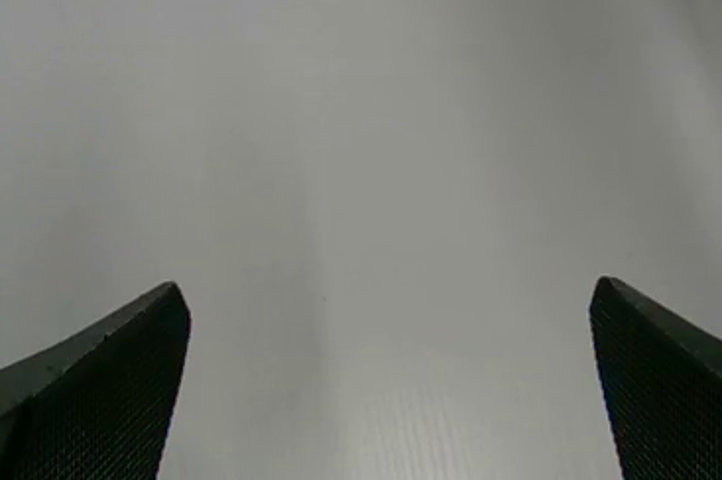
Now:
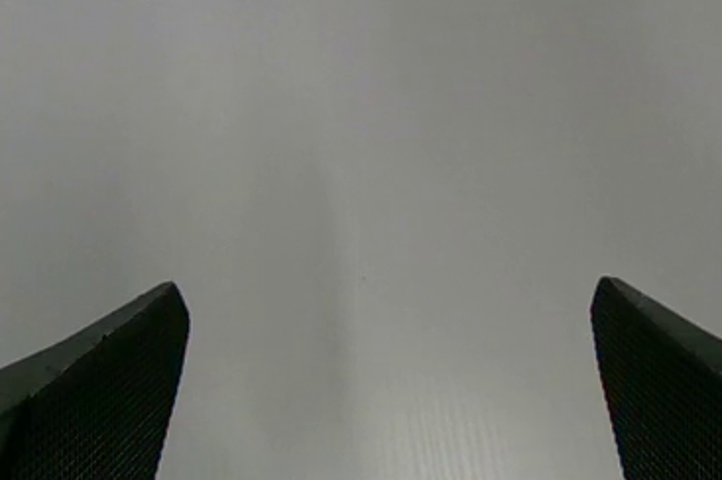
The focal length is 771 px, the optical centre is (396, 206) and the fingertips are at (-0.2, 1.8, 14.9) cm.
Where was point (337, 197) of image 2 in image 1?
[311, 201]
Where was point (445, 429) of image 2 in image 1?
[414, 443]
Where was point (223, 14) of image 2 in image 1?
[188, 20]
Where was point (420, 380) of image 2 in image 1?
[391, 390]
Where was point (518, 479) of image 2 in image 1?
out of view
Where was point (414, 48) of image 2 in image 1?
[383, 52]
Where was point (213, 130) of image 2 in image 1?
[181, 136]
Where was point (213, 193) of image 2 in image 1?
[183, 199]
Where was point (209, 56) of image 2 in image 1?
[175, 61]
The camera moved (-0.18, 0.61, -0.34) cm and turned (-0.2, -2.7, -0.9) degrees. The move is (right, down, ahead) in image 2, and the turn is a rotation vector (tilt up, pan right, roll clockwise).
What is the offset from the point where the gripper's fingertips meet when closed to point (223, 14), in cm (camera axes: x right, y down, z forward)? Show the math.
Same point in image 1: (188, 20)
Lens distortion: small
Corrected for the turn = (188, 20) rotated by (0.2, 2.7, 0.9) degrees = (229, 16)
Disparity in x = 229 − 223 = 6 px, too small to triangulate
Depth ≈ 37.1 cm
Right of the camera = (x − centre x) × depth ÷ focal length = (223 − 396) × 37.1 ÷ 771 = -8.3 cm
Down from the camera = (y − centre y) × depth ÷ focal length = (14 − 206) × 37.1 ÷ 771 = -9.2 cm
From the fingertips = (right, down, depth) − fingertips = (-8.3, -9.2, 37.1) − (-0.2, 1.8, 14.9) = (-8.1, -11.0, 22.2) cm
Between the fingers? no
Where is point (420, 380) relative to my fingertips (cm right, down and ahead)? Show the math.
Same point in image 1: (391, 390)
Lens distortion: small
Corrected for the turn = (391, 390) rotated by (0.2, 2.7, 0.9) degrees = (424, 387)
Disparity in y = 387 − 380 = 7 px, too small to triangulate
Depth ≈ 34.6 cm
Right of the camera = (x − centre x) × depth ÷ focal length = (420 − 396) × 34.6 ÷ 771 = 1.1 cm
Down from the camera = (y − centre y) × depth ÷ focal length = (380 − 206) × 34.6 ÷ 771 = 7.8 cm
From the fingertips = (right, down, depth) − fingertips = (1.1, 7.8, 34.6) − (-0.2, 1.8, 14.9) = (1.3, 6.0, 19.7) cm
Between the fingers? no
